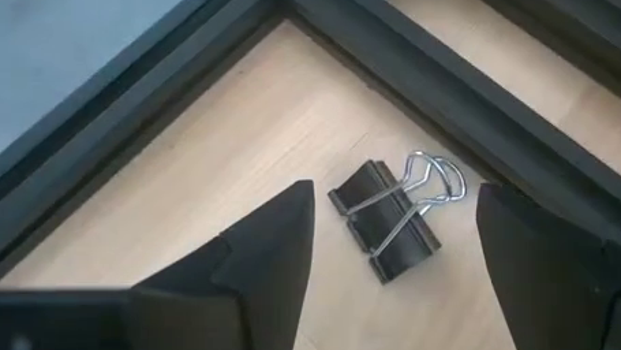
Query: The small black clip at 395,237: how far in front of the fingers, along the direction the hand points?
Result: 13 mm.
